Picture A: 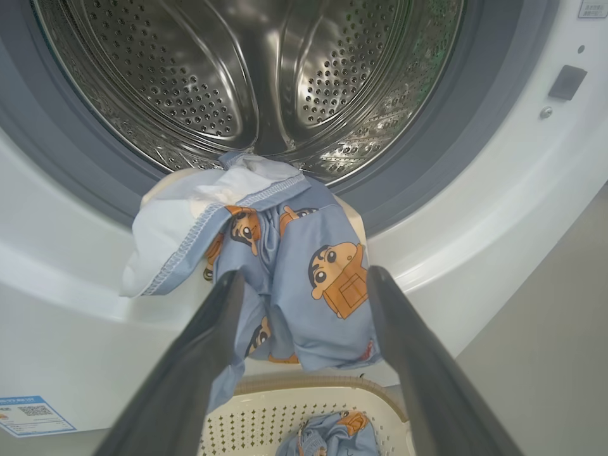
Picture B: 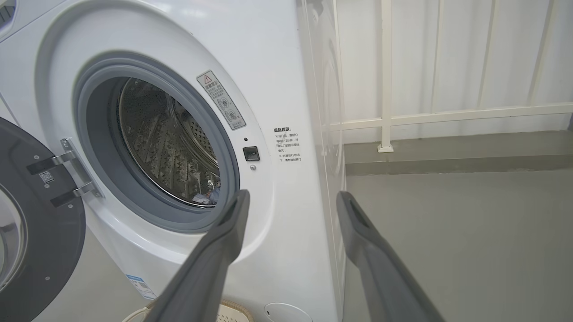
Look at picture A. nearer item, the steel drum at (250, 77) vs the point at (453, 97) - the point at (453, 97)
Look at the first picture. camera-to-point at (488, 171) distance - 0.242 m
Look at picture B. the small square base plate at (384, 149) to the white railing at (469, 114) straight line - 0.344 m
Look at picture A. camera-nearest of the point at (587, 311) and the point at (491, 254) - the point at (491, 254)
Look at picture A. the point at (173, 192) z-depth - 0.205 m
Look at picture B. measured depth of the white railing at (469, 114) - 0.853 m
